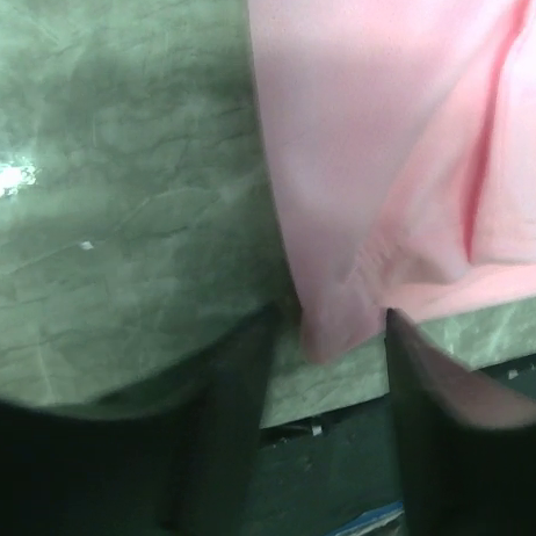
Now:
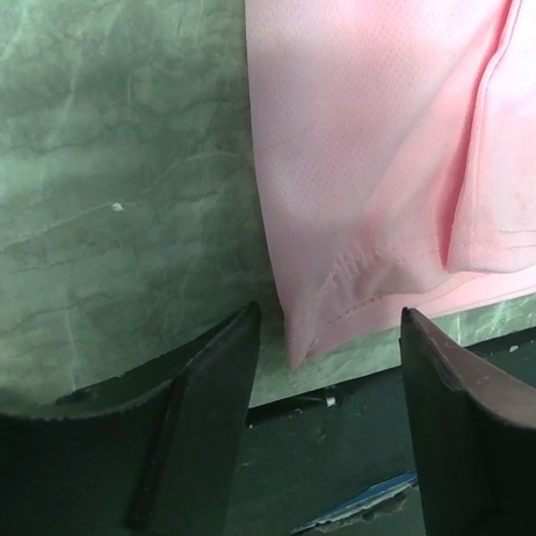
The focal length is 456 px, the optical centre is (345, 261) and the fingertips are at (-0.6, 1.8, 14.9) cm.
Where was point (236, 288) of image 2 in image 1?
[213, 321]
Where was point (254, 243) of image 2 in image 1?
[230, 277]
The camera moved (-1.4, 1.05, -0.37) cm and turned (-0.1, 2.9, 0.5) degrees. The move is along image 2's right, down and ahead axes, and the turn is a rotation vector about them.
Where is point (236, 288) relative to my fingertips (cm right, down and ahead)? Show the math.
Same point in image 1: (213, 321)
Lens distortion: small
Without the rotation = (213, 321) rotated by (0.1, -2.9, -0.5) degrees = (188, 322)
Parallax in x = 188 - 236 = -48 px
Pixels from centre = 188 - 345 = -157 px
Depth = (focal length × move right - pixels from centre × move ahead) / parallax = (456 × (-1.4) - (-157) × (-0.37)) / (-48) = (-638.4 - 58.09) / (-48) = -696.49 / (-48) = 14.5 cm
Right of the camera = (x - centre x) × depth / focal length = (236 - 345) × 14.5 / 456 = -3.5 cm
Down from the camera = (y - centre y) × depth / focal length = (288 - 261) × 14.5 / 456 = 0.9 cm
Offset = (right, down, depth) - fingertips = (-3.5, 0.9, 14.5) - (-0.6, 1.8, 14.9) = (-2.9, -0.9, -0.4) cm
Between the fingers? maybe
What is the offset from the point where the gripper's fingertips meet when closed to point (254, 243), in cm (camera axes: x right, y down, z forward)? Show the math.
Same point in image 1: (230, 277)
Lens distortion: small
Without the rotation = (230, 277) rotated by (0.1, -2.9, -0.5) degrees = (205, 278)
Parallax in x = 205 - 254 = -49 px
Pixels from centre = 205 - 345 = -140 px
Depth = (focal length × move right - pixels from centre × move ahead) / parallax = (456 × (-1.4) - (-140) × (-0.37)) / (-49) = (-638.4 - 51.8) / (-49) = -690.2 / (-49) = 14.1 cm
Right of the camera = (x - centre x) × depth / focal length = (254 - 345) × 14.1 / 456 = -2.8 cm
Down from the camera = (y - centre y) × depth / focal length = (243 - 261) × 14.1 / 456 = -0.6 cm
Offset = (right, down, depth) - fingertips = (-2.8, -0.6, 14.1) - (-0.6, 1.8, 14.9) = (-2.2, -2.4, -0.8) cm
Between the fingers? no
